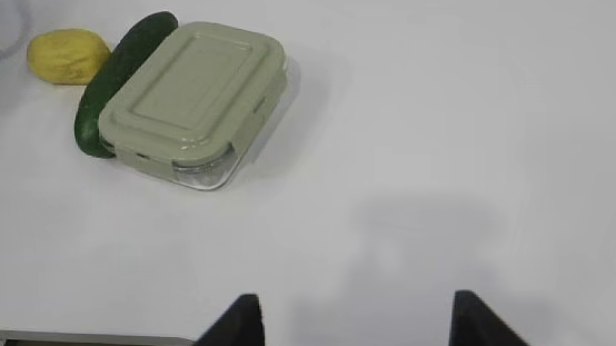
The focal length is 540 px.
Determine the physical width of the pale green lunch box at (181, 124).
(A) 5.1 cm
(B) 18.0 cm
(C) 9.5 cm
(D) 33.9 cm
(C) 9.5 cm
depth of the lemon at (62, 57)
(A) 46.8 cm
(B) 67.3 cm
(A) 46.8 cm
From where this photo was taken, how far away is the pale green lunch box at (181, 124)?
(A) 37.1 cm
(B) 24.6 cm
(A) 37.1 cm
